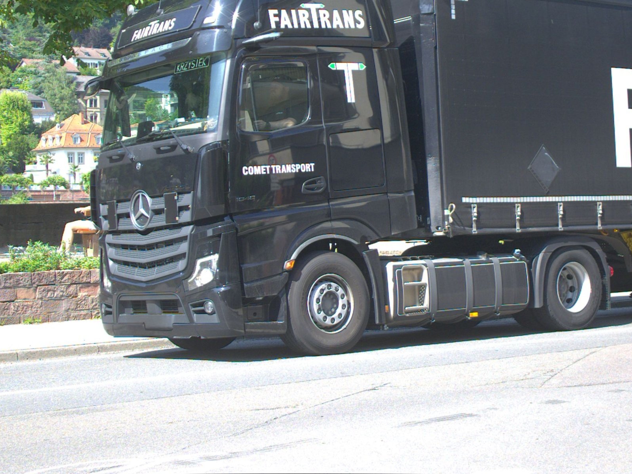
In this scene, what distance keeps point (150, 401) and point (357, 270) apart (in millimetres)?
3713

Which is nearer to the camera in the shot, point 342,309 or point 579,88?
point 342,309

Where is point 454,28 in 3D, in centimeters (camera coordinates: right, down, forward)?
(150, -226, 1473)

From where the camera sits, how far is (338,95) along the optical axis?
14.0 m

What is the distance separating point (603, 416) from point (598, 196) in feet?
21.4

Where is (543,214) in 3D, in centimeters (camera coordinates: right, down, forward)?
(255, -25, 1521)

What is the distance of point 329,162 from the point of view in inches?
536

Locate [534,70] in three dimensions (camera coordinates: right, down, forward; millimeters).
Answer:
(2472, -1876, 15337)

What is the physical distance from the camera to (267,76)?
13220mm

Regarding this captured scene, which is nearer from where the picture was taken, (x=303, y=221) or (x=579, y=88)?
(x=303, y=221)

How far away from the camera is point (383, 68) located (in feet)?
45.8

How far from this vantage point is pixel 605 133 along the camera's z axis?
628 inches

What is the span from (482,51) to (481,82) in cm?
33

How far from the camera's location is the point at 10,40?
2167cm

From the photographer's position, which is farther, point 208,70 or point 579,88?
point 579,88

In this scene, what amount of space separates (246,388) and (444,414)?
6.14 ft

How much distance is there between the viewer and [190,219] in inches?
537

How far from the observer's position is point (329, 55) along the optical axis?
13.6m

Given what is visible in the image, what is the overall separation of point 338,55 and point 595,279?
4724mm

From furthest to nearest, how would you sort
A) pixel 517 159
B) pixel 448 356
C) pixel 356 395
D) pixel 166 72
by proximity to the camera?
pixel 517 159 > pixel 166 72 > pixel 448 356 > pixel 356 395

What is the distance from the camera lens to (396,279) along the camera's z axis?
46.0 ft

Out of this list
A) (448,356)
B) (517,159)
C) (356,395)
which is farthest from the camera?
(517,159)

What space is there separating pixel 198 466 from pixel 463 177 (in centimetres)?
747
